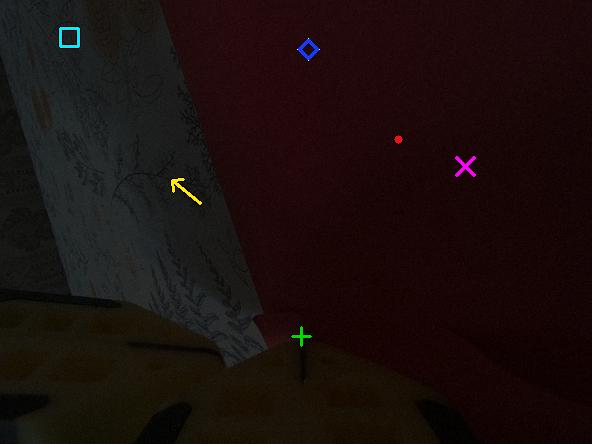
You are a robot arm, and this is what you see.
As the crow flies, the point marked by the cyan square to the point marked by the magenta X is 20.6 centimeters.
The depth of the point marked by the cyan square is 17.9 centimeters.
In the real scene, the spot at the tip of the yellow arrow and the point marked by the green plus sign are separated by 7.5 centimeters, point to point.
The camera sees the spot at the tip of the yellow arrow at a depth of 13.1 centimeters.
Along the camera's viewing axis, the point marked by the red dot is 5.8 centimeters out.
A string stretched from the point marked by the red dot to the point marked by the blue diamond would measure 2.4 centimeters.
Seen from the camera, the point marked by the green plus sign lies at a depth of 9.3 centimeters.
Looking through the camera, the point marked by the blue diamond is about 6.5 centimeters away.
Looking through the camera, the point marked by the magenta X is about 5.1 centimeters away.
